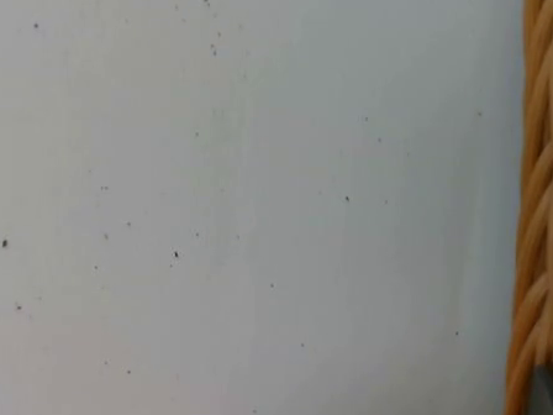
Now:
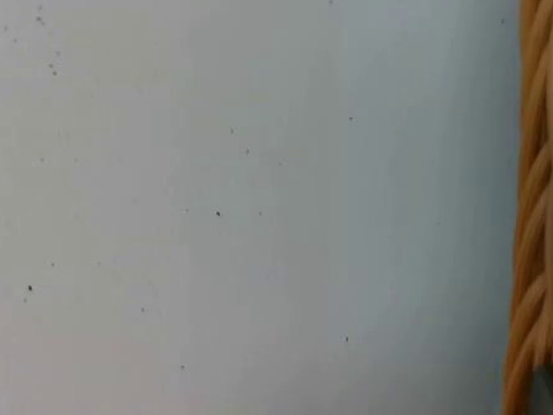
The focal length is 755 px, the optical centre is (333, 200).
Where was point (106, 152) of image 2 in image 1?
[255, 132]
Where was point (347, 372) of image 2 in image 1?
[457, 366]
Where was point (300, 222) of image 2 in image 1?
[425, 214]
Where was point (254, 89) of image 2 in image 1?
[394, 79]
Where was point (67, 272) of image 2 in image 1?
[211, 243]
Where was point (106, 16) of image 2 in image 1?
[266, 1]
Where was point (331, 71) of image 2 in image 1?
[468, 65]
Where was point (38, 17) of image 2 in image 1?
out of view
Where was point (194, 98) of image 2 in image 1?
[338, 84]
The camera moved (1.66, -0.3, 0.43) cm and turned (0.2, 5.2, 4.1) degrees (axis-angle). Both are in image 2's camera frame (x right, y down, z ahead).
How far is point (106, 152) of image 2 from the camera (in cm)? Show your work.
Match in image 1: (255, 132)
Lens distortion: small
Without the rotation = (255, 132) rotated by (-0.2, -5.2, -4.1) degrees = (180, 142)
Shift in x = 180 - 106 = 74 px
Pixels from centre = 180 - 333 = -153 px
Depth = (focal length * move right - pixels from centre * move ahead) / shift = (755 * 1.66 - (-153) * 0.43) / 74 = (1253.3 - (-65.79)) / 74 = 1319.09 / 74 = 17.8 cm
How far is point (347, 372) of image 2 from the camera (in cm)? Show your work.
Match in image 1: (457, 366)
Lens distortion: small
Without the rotation = (457, 366) rotated by (-0.2, -5.2, -4.1) degrees = (399, 360)
Shift in x = 399 - 347 = 52 px
Pixels from centre = 399 - 333 = 66 px
Depth = (focal length * move right - pixels from centre * move ahead) / shift = (755 * 1.66 - 66 * 0.43) / 52 = (1253.3 - 28.38) / 52 = 1224.92 / 52 = 23.6 cm
